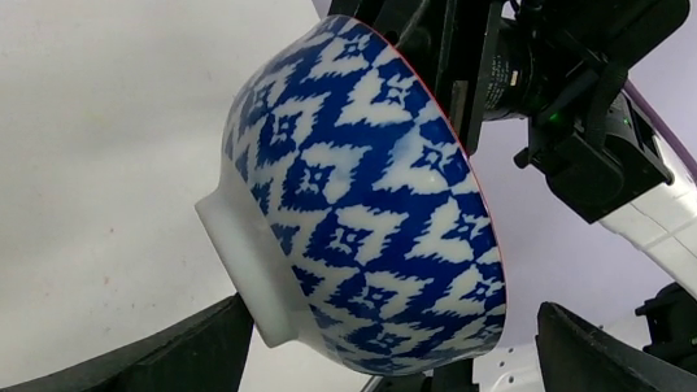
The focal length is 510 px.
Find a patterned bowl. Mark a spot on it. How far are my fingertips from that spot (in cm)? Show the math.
Where the fingertips would meet: pixel (393, 310), depth: about 14.9 cm
Patterned bowl: pixel (347, 221), depth: about 11.5 cm
Ahead = object depth - fingertip depth = 11.5 - 14.9 = -3.4 cm
Right of the fingertips: about -0.9 cm
Down from the fingertips: about -2.4 cm
Distance = sqrt(ahead^2 + right^2 + down^2) = sqrt((-3.4)^2 + (-0.9)^2 + (-2.4)^2) = 4.3 cm
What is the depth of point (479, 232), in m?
0.116
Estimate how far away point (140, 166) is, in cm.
43.7
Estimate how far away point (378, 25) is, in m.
0.203
